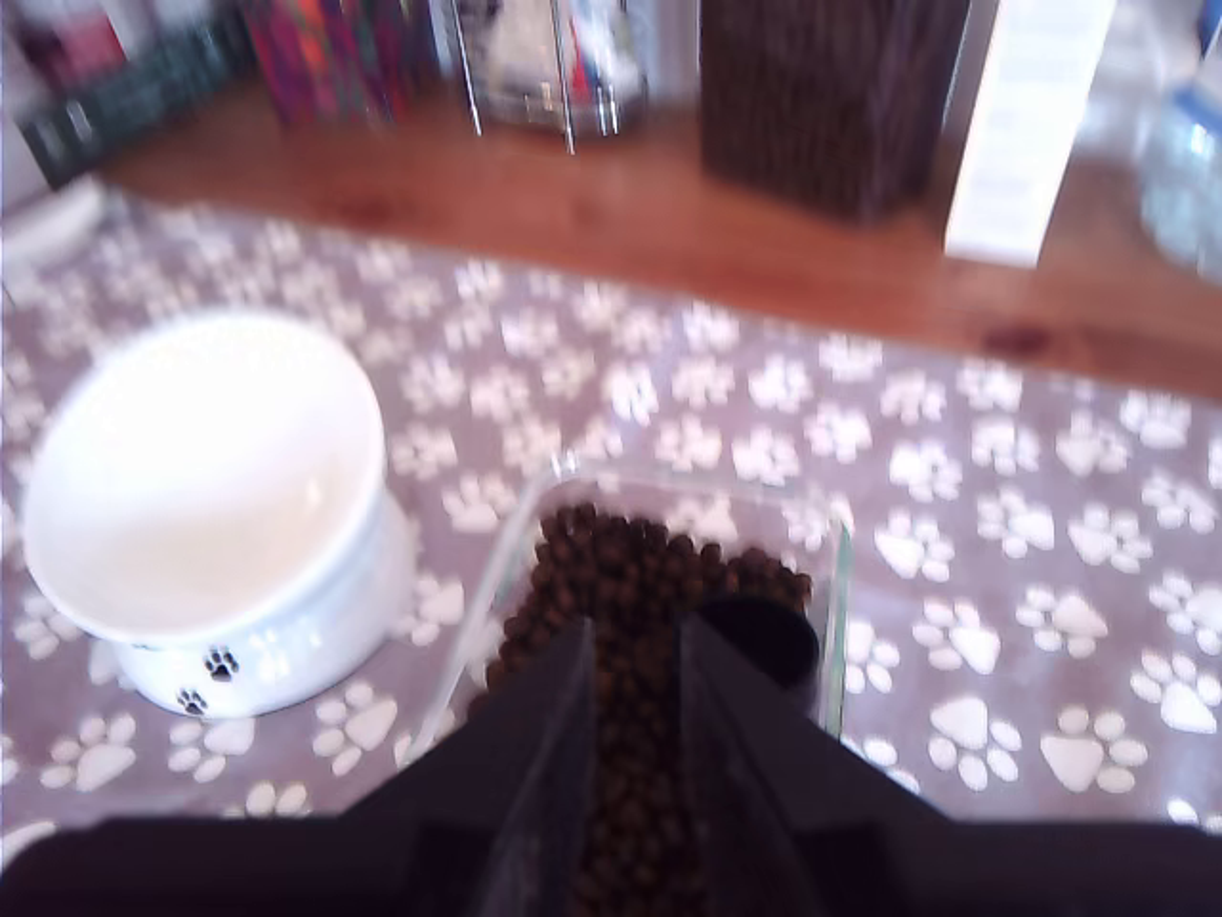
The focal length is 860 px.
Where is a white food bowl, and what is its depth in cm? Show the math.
Location: (214, 524)
Opposite edges: (161, 327), (262, 712)
Size in the image = √((262 − 161)² + (712 − 327)²) = 398 px
Actual size ≈ 15.2 cm
Depth = focal length × actual size / size in the image = 860 × 15.2 / 398 = 32.8 cm
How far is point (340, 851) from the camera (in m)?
0.055
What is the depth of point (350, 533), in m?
0.297
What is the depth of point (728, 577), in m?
0.312
